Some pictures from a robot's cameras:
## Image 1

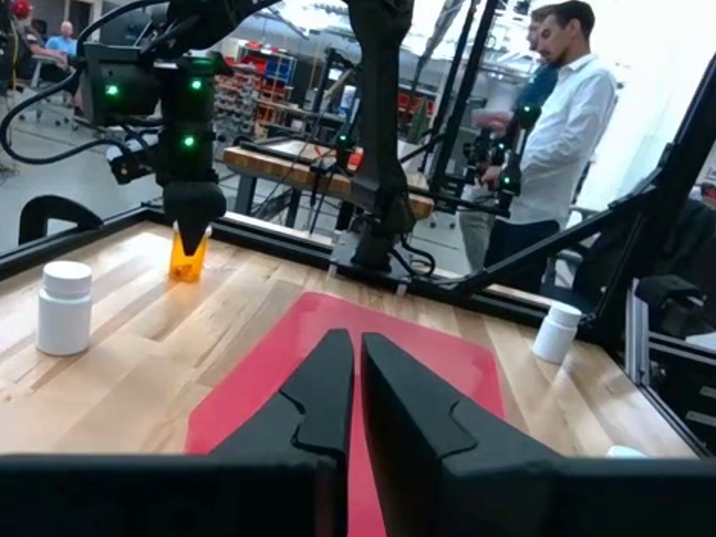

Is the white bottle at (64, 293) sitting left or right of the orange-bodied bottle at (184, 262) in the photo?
left

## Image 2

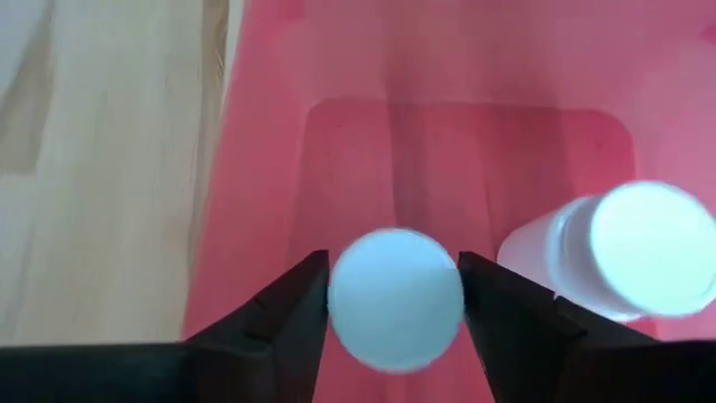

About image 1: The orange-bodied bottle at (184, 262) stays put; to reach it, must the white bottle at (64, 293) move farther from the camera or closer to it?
farther

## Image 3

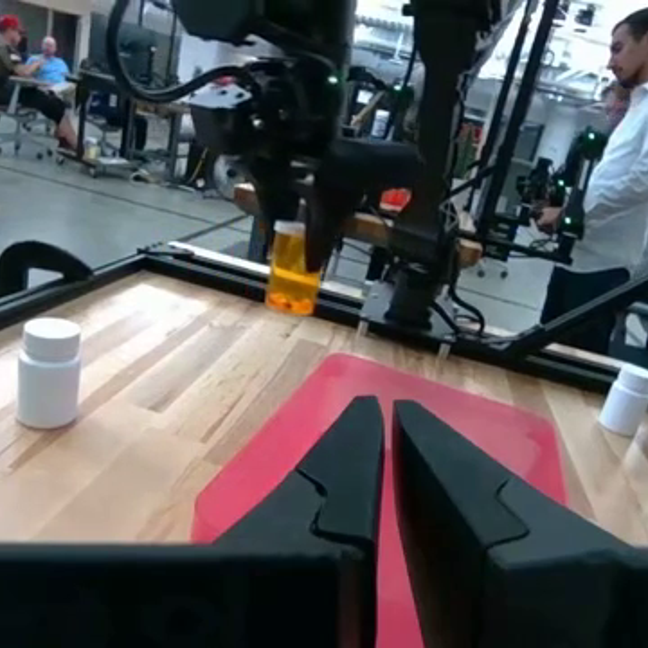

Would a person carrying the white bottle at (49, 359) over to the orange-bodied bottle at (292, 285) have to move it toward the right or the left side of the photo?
right

